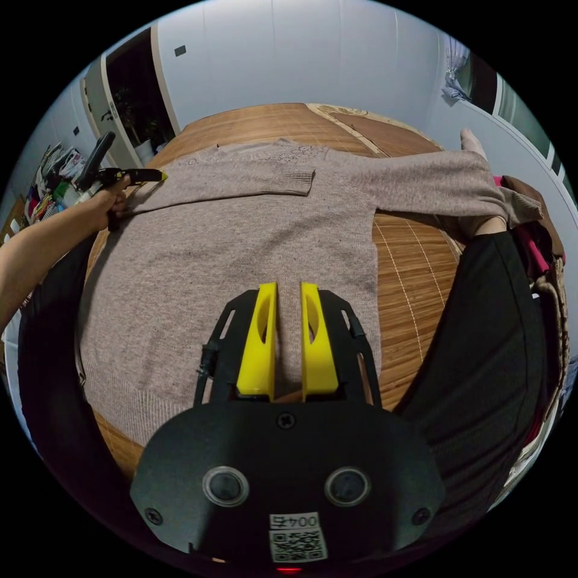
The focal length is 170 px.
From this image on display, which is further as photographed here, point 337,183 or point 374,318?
point 337,183

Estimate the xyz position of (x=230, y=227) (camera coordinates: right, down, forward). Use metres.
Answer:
(-0.087, -0.100, 0.230)

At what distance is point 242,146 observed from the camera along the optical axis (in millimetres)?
357

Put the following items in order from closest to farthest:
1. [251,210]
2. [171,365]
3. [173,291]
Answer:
[171,365] < [173,291] < [251,210]

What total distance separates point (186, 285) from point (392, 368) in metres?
0.270

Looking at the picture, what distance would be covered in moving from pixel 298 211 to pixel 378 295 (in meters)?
0.166

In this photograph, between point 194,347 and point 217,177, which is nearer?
point 194,347

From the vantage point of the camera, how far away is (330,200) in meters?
0.245

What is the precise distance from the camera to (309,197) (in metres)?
0.250

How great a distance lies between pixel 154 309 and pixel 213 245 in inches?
4.74

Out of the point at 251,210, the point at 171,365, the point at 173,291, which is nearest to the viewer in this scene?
the point at 171,365

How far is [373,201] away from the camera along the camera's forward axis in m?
0.238

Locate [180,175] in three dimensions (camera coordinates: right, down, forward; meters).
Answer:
(-0.279, -0.306, 0.310)

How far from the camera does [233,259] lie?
20.6 cm

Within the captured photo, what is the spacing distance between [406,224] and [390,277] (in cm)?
12.1

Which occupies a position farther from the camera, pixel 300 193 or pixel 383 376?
pixel 300 193

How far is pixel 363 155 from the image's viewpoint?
0.333 meters

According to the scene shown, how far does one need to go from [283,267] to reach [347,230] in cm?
10.7

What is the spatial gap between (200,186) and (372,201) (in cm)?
33.5

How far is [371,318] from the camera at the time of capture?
0.175 meters

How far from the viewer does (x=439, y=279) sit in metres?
0.195

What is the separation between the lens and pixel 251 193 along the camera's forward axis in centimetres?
25.6

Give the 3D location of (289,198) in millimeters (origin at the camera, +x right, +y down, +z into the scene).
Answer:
(0, -160, 251)
